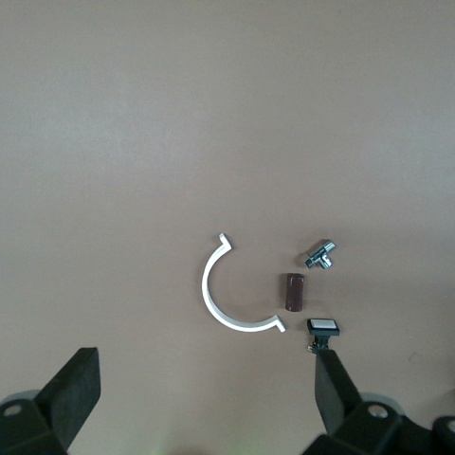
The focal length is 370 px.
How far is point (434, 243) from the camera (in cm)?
63.4
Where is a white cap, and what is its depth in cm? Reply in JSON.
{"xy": [324, 329], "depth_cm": 62.9}
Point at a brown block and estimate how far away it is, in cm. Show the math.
Location: (292, 291)
Edges: (293, 311), (295, 273)
Size in pixels = √((295 − 293)² + (311 − 273)²) = 38 px
Real size ≈ 6.5 cm
Distance = focal length × real size ÷ size in pixels = 370 × 6.5 ÷ 38 = 63.3 cm
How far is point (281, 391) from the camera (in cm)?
67.8
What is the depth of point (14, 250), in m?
0.641
